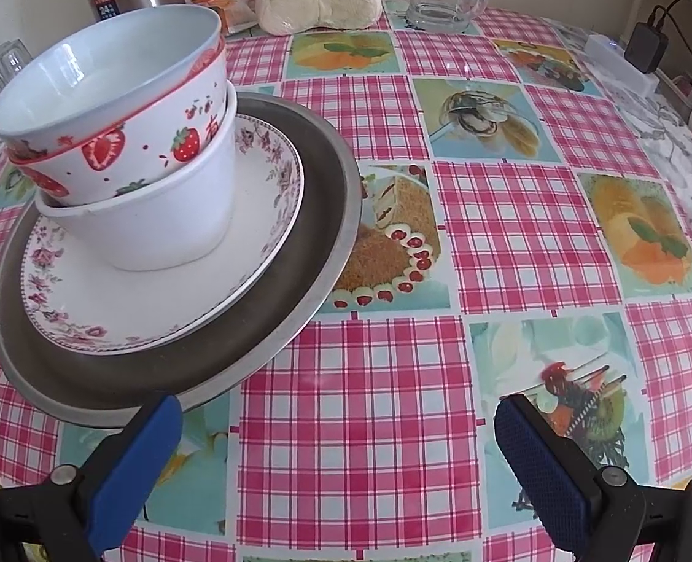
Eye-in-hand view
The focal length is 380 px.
depth to the point at (303, 47) ... 363 millimetres
farther one between the point at (247, 13) and the point at (347, 186) ... the point at (247, 13)
depth order the point at (608, 438) vs the point at (603, 162) - farther ... the point at (603, 162)
nearest pick (the point at (607, 114), the point at (624, 452)) ... the point at (624, 452)
range the point at (624, 452) to the point at (603, 162) ... 246 millimetres
the point at (607, 114) ↔ the point at (303, 47) distance ... 347 millimetres
